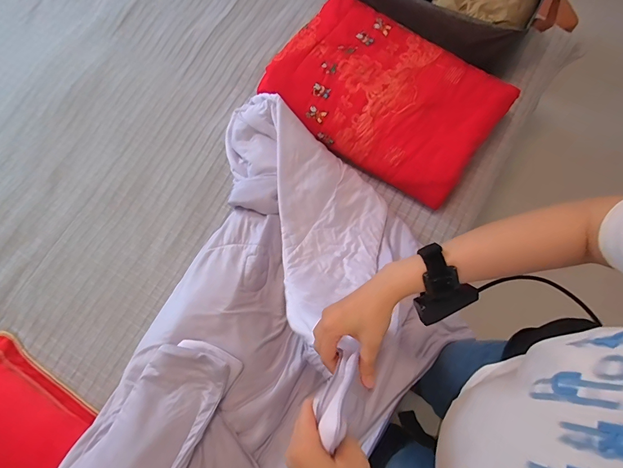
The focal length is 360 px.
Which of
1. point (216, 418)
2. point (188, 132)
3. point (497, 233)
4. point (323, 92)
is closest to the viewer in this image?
point (497, 233)

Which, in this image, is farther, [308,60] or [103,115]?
[103,115]

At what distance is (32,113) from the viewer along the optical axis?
41.04 inches

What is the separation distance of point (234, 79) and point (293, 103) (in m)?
0.228

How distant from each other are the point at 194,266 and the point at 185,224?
0.136 m

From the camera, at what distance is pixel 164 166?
98.9 cm

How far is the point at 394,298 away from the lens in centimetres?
38.4

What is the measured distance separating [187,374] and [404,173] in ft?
2.170

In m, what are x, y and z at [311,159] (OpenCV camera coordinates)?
(0.001, -0.177, 0.862)

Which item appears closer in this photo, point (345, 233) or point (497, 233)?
point (497, 233)

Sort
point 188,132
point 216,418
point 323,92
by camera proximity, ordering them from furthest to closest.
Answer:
point 188,132, point 323,92, point 216,418

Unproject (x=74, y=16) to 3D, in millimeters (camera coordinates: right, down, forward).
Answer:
(-718, -660, 1126)

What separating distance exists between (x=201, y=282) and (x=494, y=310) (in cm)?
77.7

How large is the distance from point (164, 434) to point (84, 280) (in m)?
0.438

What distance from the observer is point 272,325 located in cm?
83.7

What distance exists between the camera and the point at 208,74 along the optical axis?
1.045 meters

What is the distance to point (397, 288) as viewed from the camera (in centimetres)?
38.2

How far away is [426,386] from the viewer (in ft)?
2.449

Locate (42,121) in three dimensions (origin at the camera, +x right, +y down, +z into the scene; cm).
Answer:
(-75.2, -31.6, 103.9)

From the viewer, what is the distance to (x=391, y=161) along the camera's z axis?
34.40 inches

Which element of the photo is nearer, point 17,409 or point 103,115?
point 17,409

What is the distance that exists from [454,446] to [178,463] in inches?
21.92

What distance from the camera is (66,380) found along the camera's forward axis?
2.802 feet
